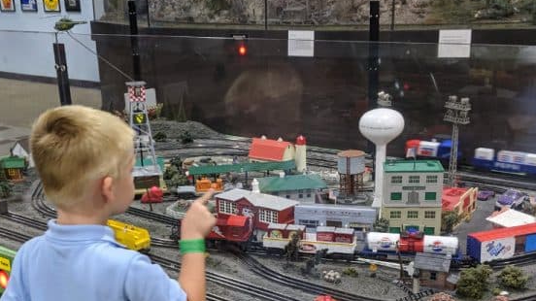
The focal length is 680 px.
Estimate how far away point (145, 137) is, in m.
2.562
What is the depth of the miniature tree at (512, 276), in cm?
164.6
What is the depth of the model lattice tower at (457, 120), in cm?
214.6
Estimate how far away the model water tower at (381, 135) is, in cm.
219.1
